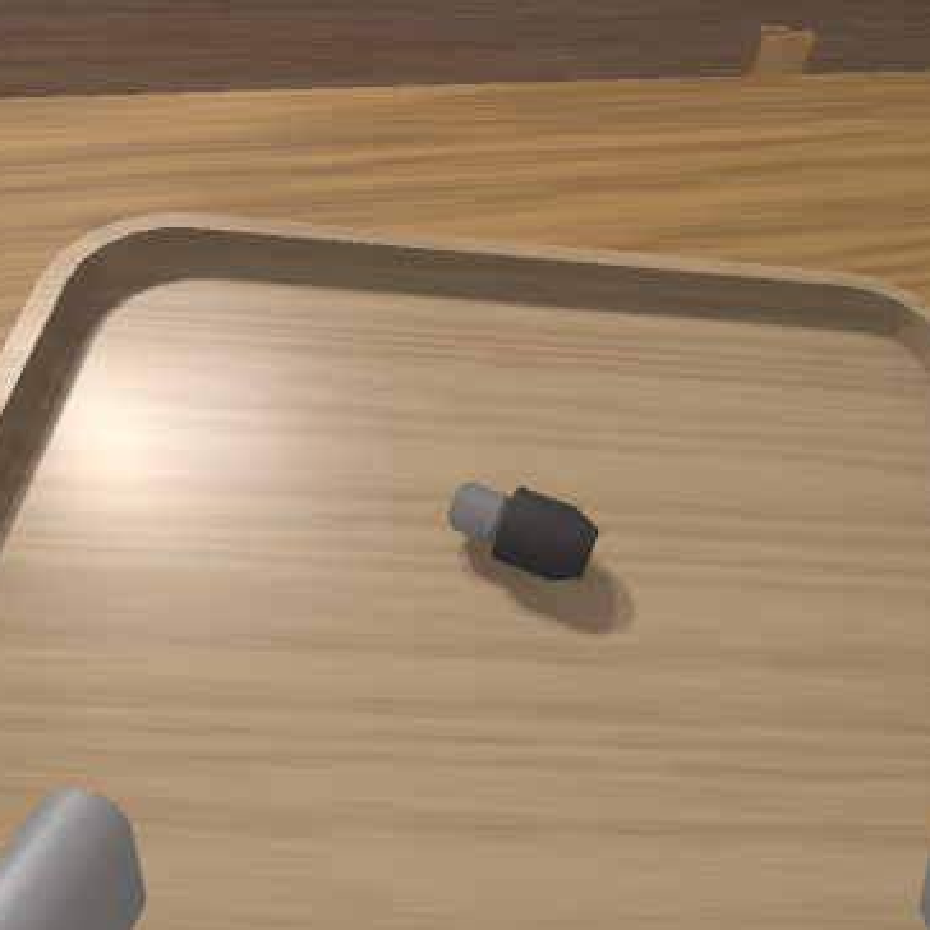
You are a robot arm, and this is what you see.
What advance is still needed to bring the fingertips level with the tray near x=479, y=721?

0.075 m.

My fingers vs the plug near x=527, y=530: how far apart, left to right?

0.002 m left.

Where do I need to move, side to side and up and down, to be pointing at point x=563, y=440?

0.008 m right / 0.012 m up.

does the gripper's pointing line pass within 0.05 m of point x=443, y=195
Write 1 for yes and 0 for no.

0

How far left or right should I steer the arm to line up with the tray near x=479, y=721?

0.013 m left.

